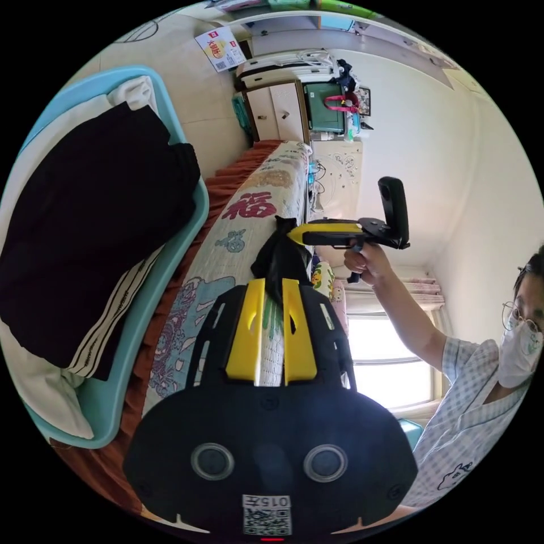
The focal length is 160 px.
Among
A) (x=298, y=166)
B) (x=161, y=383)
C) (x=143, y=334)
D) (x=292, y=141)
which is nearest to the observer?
(x=161, y=383)

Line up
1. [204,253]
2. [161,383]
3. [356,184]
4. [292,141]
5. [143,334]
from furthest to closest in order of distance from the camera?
1. [356,184]
2. [292,141]
3. [204,253]
4. [143,334]
5. [161,383]

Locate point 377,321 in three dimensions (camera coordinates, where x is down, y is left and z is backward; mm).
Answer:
(700, -1674, -2197)

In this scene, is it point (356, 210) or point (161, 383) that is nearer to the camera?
point (161, 383)

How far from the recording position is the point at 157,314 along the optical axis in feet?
0.689

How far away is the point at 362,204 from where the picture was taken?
175.3 centimetres

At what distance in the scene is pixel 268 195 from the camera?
1.170 feet

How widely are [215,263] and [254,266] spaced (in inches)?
2.52

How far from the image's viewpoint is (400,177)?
1.318 m

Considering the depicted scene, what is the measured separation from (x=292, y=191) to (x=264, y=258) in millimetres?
326

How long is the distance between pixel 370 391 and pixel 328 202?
2.614m

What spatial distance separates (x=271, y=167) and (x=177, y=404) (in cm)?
69.1

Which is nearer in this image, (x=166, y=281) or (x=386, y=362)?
(x=166, y=281)

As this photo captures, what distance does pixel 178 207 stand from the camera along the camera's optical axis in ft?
0.761

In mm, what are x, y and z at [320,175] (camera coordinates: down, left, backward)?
(-907, -418, -1214)

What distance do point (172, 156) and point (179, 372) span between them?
30.6 cm

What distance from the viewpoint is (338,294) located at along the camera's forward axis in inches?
75.05

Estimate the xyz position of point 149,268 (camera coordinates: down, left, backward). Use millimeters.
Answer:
(-17, 227, -239)

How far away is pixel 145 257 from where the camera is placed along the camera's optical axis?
7.75 inches

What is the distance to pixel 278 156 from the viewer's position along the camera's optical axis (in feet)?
2.319

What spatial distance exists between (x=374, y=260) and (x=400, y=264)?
2973 mm

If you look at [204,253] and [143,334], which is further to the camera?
[204,253]

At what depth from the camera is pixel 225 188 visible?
44.2cm
